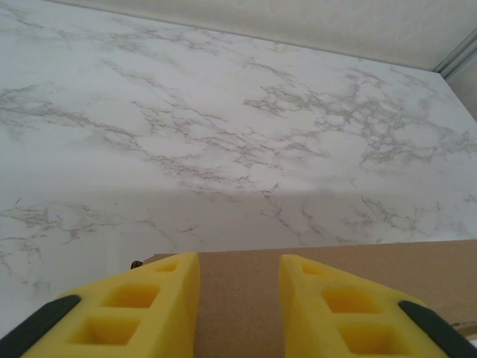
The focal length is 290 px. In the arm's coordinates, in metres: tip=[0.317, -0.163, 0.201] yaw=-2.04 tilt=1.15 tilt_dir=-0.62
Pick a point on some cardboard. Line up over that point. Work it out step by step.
Cardboard: at (239, 324)
Spot straight below the gripper: (220, 286)
Offset right in the picture ~ 0.007 m
Offset up in the picture ~ -0.013 m
Picture right, in the arm's axes = (cos(yaw), sin(yaw)) = (cos(-2.04), sin(-2.04)) = (-0.452, -0.892)
Picture up, in the arm's axes = (-sin(yaw), cos(yaw)) = (0.892, -0.452)
Move = offset right * picture right + offset up * picture up = 0.007 * (-0.452, -0.892) + (-0.013) * (0.892, -0.452) = (-0.015, 0.000) m
Goal = tip + move = (0.317, -0.163) + (-0.015, 0.000) = (0.302, -0.163) m
Length of the move = sqrt((-0.015)**2 + 0.000**2) = 0.015 m
Lined up already (within 0.02 m)? 0.015 < 0.02, so yes
